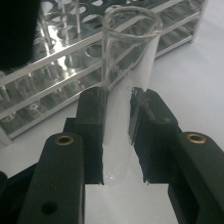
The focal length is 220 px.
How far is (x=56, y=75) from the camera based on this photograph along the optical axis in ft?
0.610

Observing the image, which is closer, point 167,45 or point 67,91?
point 67,91

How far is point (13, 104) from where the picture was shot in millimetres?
170

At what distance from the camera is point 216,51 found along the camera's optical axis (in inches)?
10.51

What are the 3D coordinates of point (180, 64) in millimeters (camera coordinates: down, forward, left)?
(-53, 254, -77)

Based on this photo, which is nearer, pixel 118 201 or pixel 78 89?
pixel 118 201

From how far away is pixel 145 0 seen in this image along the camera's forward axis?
19.7 centimetres

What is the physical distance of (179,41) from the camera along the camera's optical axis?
26.0 centimetres

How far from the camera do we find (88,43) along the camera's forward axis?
17.2 centimetres

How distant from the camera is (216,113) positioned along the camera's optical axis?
0.708 ft

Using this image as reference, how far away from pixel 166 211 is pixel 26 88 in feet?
0.470

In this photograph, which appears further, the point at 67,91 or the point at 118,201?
the point at 67,91

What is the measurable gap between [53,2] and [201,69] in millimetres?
168

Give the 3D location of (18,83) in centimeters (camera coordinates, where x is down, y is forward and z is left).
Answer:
(-2.3, 17.5, 7.5)

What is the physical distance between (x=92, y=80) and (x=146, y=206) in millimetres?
120

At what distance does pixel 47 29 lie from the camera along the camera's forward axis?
173 millimetres

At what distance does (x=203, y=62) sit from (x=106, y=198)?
183mm
